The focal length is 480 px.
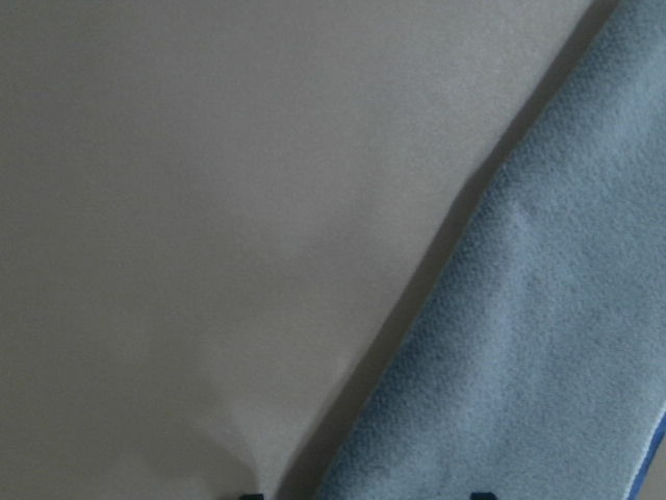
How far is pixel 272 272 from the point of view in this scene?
15.6 centimetres

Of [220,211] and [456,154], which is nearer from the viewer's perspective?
[220,211]

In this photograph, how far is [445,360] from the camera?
0.171m

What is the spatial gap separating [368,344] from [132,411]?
7.8 cm

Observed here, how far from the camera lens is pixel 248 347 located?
155 millimetres

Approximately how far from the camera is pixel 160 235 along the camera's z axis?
14.4cm

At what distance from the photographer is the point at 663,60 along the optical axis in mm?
185

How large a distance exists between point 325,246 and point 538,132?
92 mm

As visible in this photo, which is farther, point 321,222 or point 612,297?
point 612,297

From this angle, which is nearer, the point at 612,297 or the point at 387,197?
the point at 387,197

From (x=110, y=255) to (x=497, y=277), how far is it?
0.129 m

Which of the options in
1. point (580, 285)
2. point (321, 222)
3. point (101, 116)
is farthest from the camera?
point (580, 285)

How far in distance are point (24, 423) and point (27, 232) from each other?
2.12 inches

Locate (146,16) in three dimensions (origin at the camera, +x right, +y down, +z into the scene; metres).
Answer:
(-0.054, -0.068, 0.140)

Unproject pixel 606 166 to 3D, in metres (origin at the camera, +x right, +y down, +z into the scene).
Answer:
(0.105, -0.033, 0.186)

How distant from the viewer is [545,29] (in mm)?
183

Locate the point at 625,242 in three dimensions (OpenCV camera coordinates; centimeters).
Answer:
(11.8, -0.4, 19.4)

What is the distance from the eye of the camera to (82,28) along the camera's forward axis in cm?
13.5

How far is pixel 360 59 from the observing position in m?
0.161

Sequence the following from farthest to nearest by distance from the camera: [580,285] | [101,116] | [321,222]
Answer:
1. [580,285]
2. [321,222]
3. [101,116]

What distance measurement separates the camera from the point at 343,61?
0.522 feet

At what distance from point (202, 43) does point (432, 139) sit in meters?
0.082
